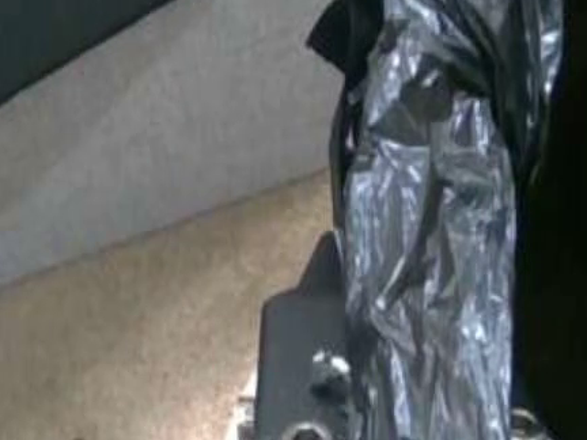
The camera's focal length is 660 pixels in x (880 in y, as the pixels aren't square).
> What's the straight distance from pixel (112, 97) over to pixel (57, 15)? (in centimeters) Use a full sentence.
The actual distance between pixel (112, 97) and pixel (57, 15) is close to 8.1 centimeters.
> How far does pixel (78, 431) lie from the point of view of this shot? (in centimeters) Use a full sentence.
From the look of it, pixel (78, 431) is 46.3 centimeters from the camera.
> please estimate depth for pixel (112, 97)
(in centimeters) Use a full sentence.
The scene depth at pixel (112, 97) is 44.2 centimeters.
> Pixel (57, 15) and pixel (102, 376): which of them is farther from the lens? Use a full sentence.
Between pixel (57, 15) and pixel (102, 376), the one lying at greater depth is pixel (102, 376).
> What depth does the camera see pixel (55, 345) at? (in centimeters) Use a full sentence.
Along the camera's viewing axis, pixel (55, 345) is 50.4 centimeters out.
